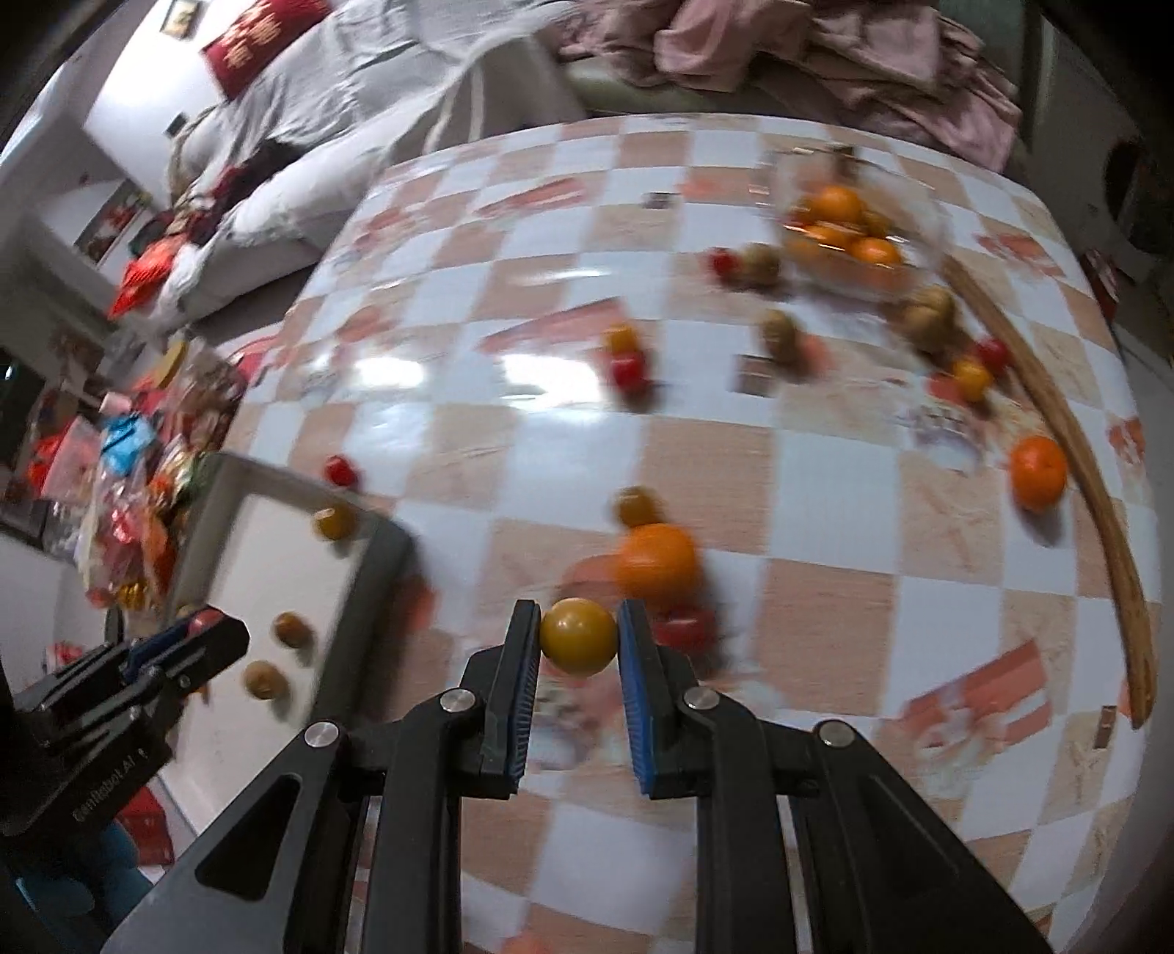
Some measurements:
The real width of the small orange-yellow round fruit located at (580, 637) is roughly 0.02 m.
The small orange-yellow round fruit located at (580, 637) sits 0.11 m from the camera.
